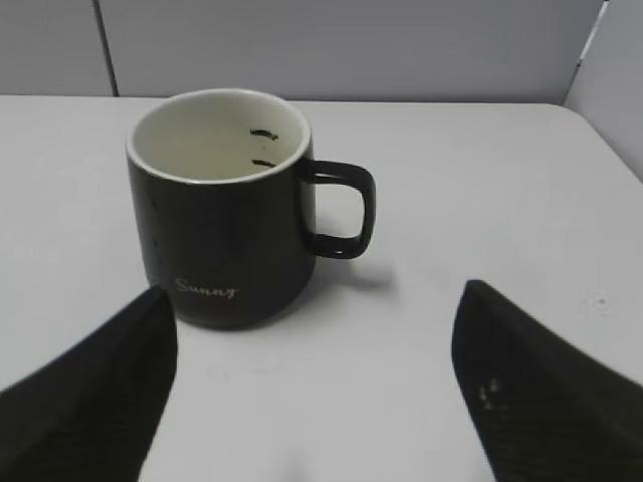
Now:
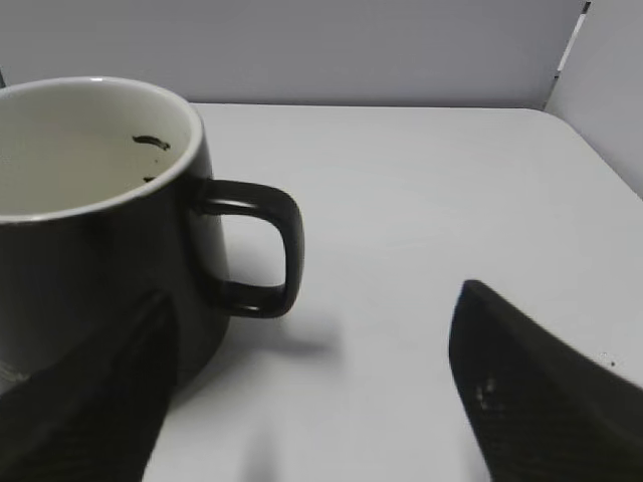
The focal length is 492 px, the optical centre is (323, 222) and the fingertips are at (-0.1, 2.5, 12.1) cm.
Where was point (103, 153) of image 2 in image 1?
[228, 142]
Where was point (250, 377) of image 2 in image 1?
[329, 304]
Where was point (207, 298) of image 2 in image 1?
[306, 242]
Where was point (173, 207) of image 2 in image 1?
[290, 181]
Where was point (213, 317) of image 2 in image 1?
[308, 257]
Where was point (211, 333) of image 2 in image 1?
[304, 270]
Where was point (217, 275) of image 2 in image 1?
[310, 229]
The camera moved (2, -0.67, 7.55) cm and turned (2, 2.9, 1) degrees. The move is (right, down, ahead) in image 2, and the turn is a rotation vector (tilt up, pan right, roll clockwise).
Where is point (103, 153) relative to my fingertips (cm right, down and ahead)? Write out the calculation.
Match in image 1: (228, 142)
Lens distortion: small
Without the rotation = (228, 142) rotated by (-2, -2.9, -1) degrees = (201, 161)
Parallax in x = 201 - 103 = 98 px
Pixels from centre = 201 - 323 = -122 px
Depth = (focal length * move right - pixels from centre * move ahead) / parallax = (492 * 2 - (-122) * 7.55) / 98 = (984 - (-921.1)) / 98 = 1905.1 / 98 = 19.4 cm
Right of the camera = (x - centre x) * depth / focal length = (103 - 323) * 19.4 / 492 = -8.7 cm
Down from the camera = (y - centre y) * depth / focal length = (153 - 222) * 19.4 / 492 = -2.7 cm
From the fingertips = (right, down, depth) - fingertips = (-8.7, -2.7, 19.4) - (-0.1, 2.5, 12.1) = (-8.6, -5.2, 7.3) cm
Between the fingers? no
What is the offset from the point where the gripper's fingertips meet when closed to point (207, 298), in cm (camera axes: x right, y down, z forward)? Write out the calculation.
Match in image 1: (306, 242)
Lens distortion: small
Without the rotation = (306, 242) rotated by (-2, -2.9, -1) degrees = (281, 260)
Parallax in x = 281 - 207 = 74 px
Pixels from centre = 281 - 323 = -42 px
Depth = (focal length * move right - pixels from centre * move ahead) / parallax = (492 * 2 - (-42) * 7.55) / 74 = (984 - (-317.1)) / 74 = 1301.1 / 74 = 17.6 cm
Right of the camera = (x - centre x) * depth / focal length = (207 - 323) * 17.6 / 492 = -4.1 cm
Down from the camera = (y - centre y) * depth / focal length = (298 - 222) * 17.6 / 492 = 2.7 cm
From the fingertips = (right, down, depth) - fingertips = (-4.1, 2.7, 17.6) - (-0.1, 2.5, 12.1) = (-4.0, 0.2, 5.5) cm
Between the fingers? no
